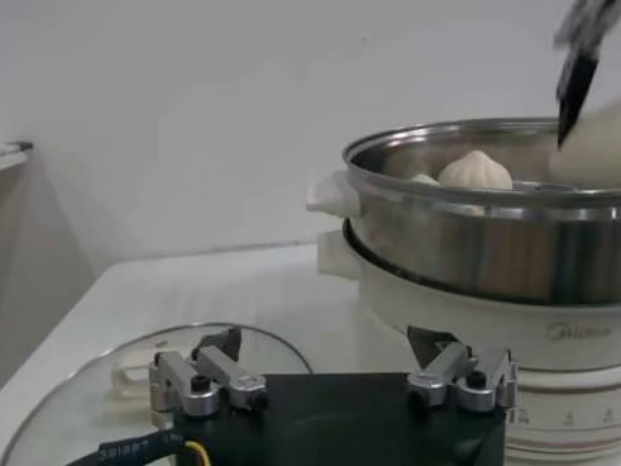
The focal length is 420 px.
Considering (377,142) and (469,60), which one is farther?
(469,60)

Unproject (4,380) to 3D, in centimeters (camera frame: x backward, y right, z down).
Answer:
(-82.6, -62.7, 30.1)

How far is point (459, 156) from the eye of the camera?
0.481 metres

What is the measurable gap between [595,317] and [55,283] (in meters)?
0.822

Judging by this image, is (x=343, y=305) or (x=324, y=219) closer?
(x=343, y=305)

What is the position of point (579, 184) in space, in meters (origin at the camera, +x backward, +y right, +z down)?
(-0.291, 0.186, -0.034)

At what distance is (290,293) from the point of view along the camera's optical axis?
0.596 meters

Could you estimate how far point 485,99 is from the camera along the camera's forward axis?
2.228 feet

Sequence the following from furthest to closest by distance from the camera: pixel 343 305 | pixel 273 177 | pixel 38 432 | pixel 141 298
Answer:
pixel 273 177 → pixel 141 298 → pixel 343 305 → pixel 38 432

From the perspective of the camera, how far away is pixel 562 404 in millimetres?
284

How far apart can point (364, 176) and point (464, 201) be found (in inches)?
3.32

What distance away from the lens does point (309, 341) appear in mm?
488

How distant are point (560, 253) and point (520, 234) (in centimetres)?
2.6

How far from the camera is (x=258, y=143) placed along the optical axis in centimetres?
69.1

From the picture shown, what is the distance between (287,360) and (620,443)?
29.1cm

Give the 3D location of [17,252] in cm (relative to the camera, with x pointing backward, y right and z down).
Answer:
(-73.2, -52.9, 3.5)

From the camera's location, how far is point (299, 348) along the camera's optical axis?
47.6 cm

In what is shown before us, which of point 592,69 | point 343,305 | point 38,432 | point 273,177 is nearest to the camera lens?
point 592,69

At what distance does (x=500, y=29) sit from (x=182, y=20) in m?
0.481

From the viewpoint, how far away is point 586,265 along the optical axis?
0.819 ft

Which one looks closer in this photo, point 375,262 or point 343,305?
point 375,262

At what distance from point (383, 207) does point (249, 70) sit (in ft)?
1.437

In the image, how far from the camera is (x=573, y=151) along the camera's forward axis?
11.46 inches
